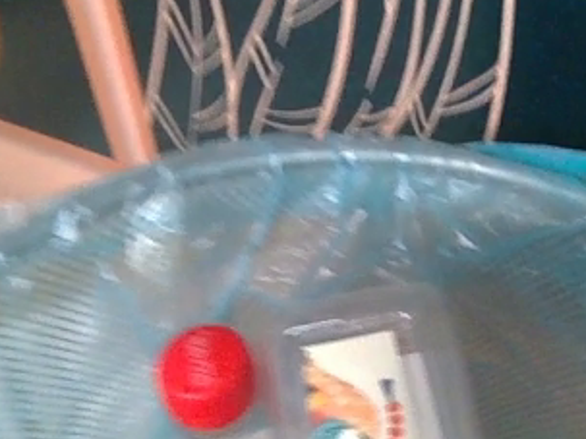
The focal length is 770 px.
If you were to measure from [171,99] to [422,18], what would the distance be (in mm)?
178

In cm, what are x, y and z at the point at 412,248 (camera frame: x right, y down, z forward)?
(3.8, 0.9, 23.9)

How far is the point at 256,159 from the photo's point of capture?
0.777 feet

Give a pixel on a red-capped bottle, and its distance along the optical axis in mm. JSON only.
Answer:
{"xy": [205, 378], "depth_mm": 228}

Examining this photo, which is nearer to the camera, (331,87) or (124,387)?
(124,387)

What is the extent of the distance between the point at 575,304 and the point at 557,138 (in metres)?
0.129

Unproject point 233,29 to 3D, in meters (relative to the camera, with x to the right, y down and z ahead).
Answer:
(-0.030, -0.096, 0.387)

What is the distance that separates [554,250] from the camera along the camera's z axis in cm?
21.4

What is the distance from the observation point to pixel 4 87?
1.757 feet

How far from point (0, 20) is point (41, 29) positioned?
3.6 centimetres

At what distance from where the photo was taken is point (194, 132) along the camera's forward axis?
45.7 cm

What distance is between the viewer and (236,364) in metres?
0.231

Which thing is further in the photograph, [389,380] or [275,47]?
[275,47]

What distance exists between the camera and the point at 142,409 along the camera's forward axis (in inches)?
10.35

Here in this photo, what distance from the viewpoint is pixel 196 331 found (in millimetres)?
241

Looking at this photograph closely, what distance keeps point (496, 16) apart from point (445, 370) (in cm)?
16.1

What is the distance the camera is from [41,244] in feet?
0.730

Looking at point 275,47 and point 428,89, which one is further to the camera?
point 275,47
